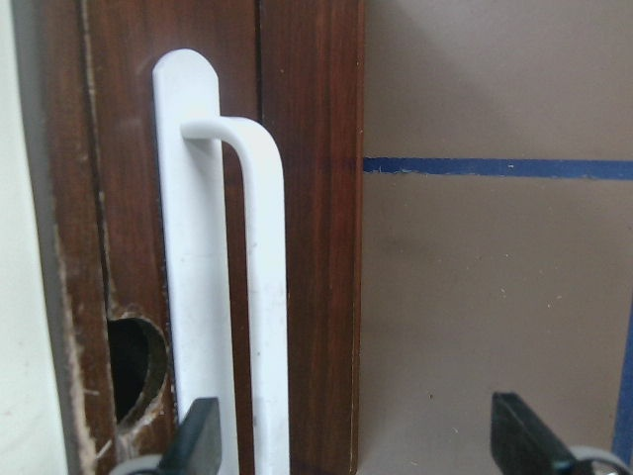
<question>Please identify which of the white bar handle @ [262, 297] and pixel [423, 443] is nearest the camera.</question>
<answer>white bar handle @ [262, 297]</answer>
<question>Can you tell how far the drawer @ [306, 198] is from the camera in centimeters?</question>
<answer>23.0</answer>
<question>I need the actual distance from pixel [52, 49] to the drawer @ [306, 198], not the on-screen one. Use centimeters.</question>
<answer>13.4</answer>
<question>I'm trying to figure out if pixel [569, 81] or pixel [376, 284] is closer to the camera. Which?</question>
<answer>pixel [569, 81]</answer>
